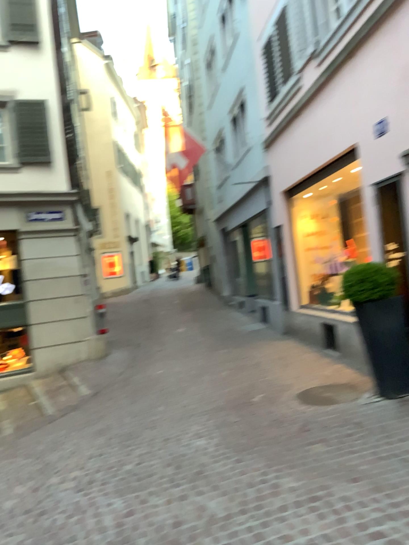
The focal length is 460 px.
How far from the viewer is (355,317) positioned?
4.66m

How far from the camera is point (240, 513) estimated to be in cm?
288

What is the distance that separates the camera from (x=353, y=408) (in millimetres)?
4387

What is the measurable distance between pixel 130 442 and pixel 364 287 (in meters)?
2.79

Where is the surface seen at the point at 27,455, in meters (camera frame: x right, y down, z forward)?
(-1.87, 2.01, 4.85)

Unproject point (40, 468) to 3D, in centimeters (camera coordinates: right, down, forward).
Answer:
(-158, 195, 442)

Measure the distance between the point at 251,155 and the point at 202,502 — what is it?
287 cm

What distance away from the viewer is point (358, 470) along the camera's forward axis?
3.14m

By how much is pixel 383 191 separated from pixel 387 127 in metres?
0.63

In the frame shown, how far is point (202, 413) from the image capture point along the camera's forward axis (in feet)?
16.3

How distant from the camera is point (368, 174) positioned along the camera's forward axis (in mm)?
4535

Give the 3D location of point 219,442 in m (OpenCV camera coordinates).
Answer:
(0.14, 1.57, 4.08)

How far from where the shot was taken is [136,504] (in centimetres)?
329

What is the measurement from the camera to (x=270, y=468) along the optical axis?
340cm

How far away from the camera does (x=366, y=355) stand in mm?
4621
